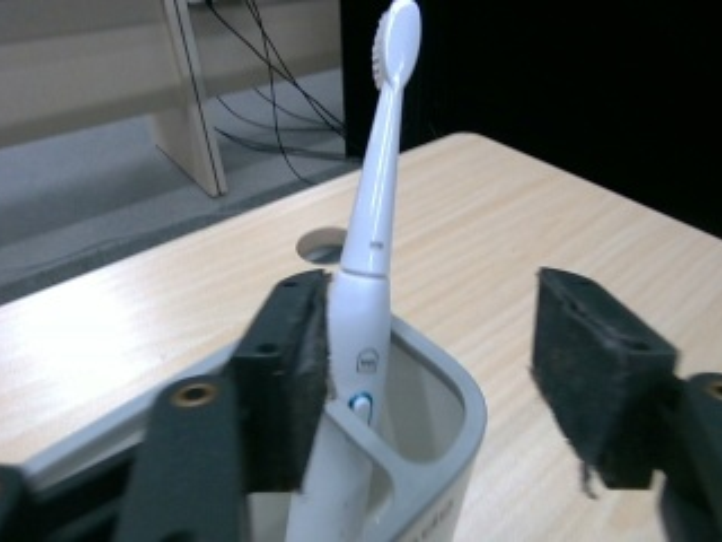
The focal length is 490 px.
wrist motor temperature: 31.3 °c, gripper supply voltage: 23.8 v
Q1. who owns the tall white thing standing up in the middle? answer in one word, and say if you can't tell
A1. unknown

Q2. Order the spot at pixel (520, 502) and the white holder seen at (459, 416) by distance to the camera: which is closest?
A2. the white holder seen at (459, 416)

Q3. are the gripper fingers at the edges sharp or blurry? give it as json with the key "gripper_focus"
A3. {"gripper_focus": "blurry"}

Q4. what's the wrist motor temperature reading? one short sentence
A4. the wrist motor temperature reads 31.3 °c.

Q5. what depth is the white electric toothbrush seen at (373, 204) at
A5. 14.2 cm

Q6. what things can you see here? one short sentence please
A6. there's a white electric toothbrush in a pale grey holder, a light wood table, black gripper fingers and some dark cables in the background.

